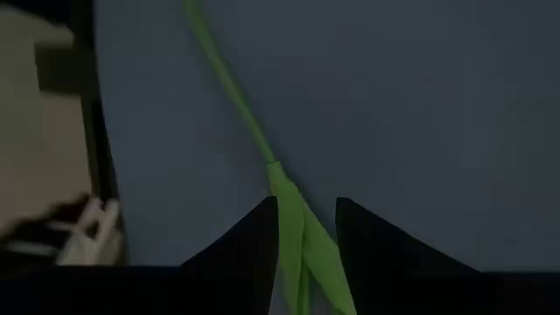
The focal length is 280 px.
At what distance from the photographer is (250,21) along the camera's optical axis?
130 mm

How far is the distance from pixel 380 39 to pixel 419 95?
3.1 cm

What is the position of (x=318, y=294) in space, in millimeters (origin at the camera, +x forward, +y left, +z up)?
(163, -21, -79)

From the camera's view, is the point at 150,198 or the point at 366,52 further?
the point at 150,198

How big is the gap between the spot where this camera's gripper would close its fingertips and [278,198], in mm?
43

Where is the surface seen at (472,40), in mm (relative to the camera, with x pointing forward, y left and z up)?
(118, -80, 50)

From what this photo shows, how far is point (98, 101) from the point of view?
152mm

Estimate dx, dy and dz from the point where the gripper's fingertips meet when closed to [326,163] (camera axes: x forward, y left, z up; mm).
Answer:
(33, -12, 16)

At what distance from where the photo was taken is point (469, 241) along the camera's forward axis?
142mm

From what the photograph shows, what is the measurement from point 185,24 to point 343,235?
118mm

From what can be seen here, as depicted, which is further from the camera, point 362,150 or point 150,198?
point 150,198

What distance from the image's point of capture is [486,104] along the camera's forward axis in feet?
0.41

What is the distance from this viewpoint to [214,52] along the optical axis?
13.6 cm

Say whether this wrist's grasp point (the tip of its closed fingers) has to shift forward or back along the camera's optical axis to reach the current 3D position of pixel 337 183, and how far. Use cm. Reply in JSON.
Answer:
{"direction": "forward", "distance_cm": 3.5}

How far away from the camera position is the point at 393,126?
13.3cm

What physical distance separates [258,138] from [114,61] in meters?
0.08

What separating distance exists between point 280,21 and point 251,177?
7.7 centimetres

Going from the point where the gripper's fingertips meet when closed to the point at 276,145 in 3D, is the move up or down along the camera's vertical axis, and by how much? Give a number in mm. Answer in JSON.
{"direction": "up", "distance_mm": 25}

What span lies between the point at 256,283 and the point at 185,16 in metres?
0.12

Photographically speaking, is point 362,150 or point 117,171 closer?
point 362,150

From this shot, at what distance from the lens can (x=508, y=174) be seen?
13.0 centimetres

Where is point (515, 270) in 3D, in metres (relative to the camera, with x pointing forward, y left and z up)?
(0.142, -0.118, -0.057)

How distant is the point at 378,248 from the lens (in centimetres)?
6.7

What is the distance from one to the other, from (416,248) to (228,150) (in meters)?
0.10

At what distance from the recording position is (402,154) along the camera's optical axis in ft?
0.44
